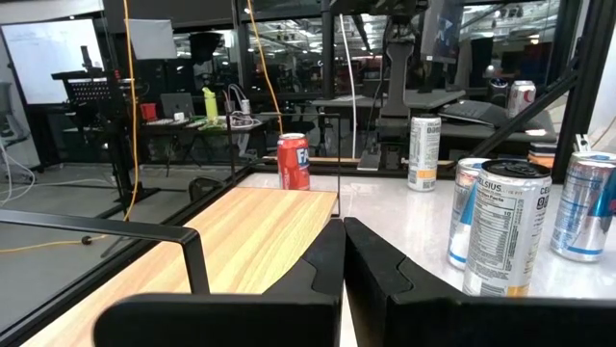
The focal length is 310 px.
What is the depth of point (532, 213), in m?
0.259
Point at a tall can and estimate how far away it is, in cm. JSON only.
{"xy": [514, 182], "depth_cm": 25.5}
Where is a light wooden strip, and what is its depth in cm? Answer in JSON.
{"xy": [262, 225], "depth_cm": 43.2}
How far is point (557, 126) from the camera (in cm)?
85.5
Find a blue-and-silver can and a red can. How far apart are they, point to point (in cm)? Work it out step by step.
Blue-and-silver can: pixel (469, 165), depth ≈ 37.2 cm
Red can: pixel (294, 163), depth ≈ 64.1 cm
Gap across the image ≈ 22.5 cm
Depth gap = 64.1 − 37.2 = 26.9 cm
Total distance = √(gap across the image² + depth gap²) = √(22.5² + 26.9²) = 35.1 cm
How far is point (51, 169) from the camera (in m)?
3.884
